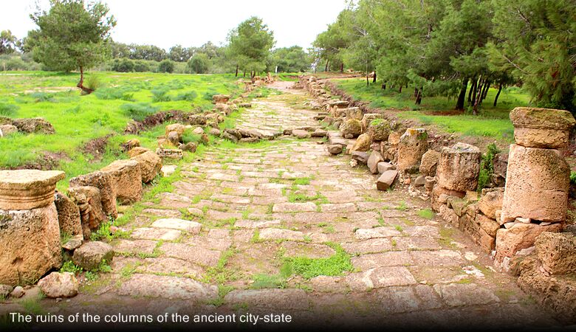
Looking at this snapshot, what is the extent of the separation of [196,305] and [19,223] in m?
1.92

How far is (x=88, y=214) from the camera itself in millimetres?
5277

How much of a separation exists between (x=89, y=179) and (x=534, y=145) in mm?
5592

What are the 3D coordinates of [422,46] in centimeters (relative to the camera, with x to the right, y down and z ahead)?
(429, -384, 1315)

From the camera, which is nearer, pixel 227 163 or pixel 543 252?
pixel 543 252

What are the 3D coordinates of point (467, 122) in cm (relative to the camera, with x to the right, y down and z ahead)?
(442, -106, 1011)

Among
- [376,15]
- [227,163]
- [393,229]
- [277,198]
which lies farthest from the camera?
[376,15]

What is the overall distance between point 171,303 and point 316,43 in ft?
118

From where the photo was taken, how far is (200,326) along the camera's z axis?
3.57 meters

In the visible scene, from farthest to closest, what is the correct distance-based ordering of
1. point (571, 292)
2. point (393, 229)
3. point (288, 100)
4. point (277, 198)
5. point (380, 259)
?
point (288, 100)
point (277, 198)
point (393, 229)
point (380, 259)
point (571, 292)

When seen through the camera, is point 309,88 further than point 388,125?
Yes

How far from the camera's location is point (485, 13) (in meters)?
10.9

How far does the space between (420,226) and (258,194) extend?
313cm

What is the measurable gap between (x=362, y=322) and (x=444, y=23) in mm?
10037

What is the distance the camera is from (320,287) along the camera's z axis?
442 centimetres

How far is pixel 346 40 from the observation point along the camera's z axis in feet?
109

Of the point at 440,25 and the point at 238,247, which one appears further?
the point at 440,25

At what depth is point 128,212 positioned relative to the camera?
6.26 m

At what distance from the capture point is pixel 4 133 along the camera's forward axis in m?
8.68

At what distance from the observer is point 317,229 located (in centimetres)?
624

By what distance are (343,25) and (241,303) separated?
3116 cm

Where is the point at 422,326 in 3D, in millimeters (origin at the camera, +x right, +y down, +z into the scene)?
(1199, 1436, 3678)

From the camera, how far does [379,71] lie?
16.0 meters
